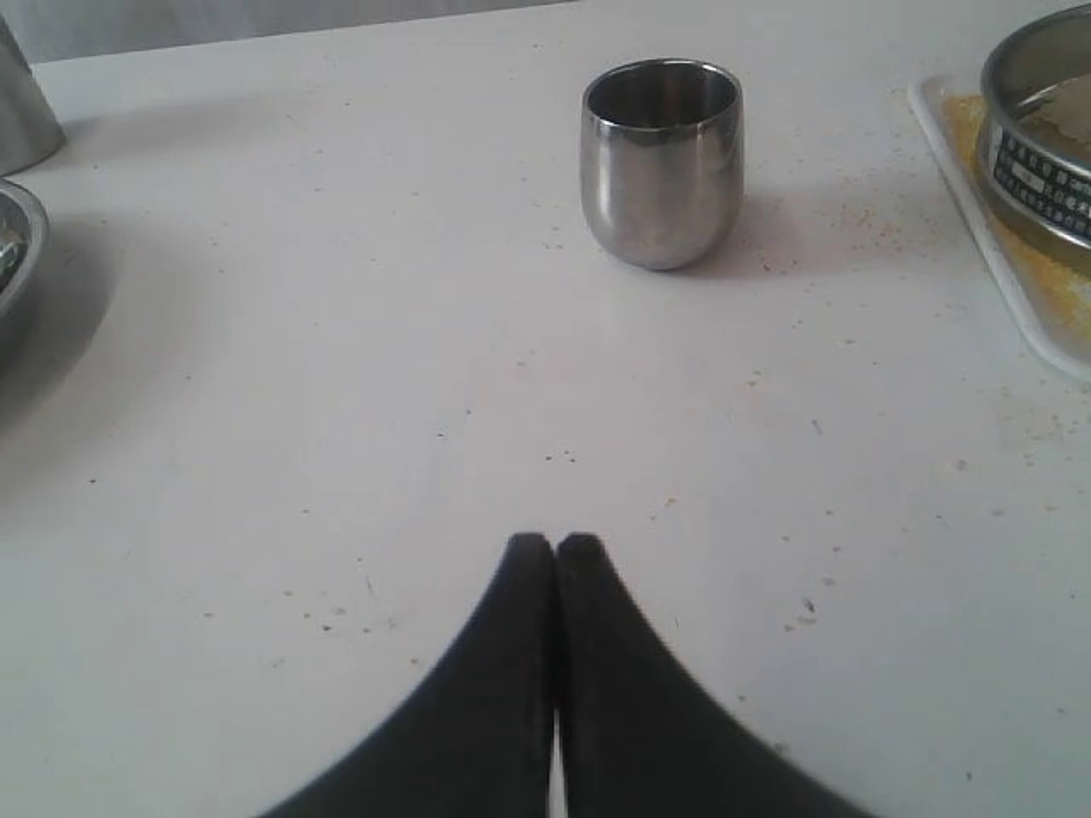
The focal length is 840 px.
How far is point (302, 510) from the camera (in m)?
0.297
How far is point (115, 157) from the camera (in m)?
0.529
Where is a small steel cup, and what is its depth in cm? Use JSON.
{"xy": [660, 152], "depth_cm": 33.6}
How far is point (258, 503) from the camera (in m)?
0.301
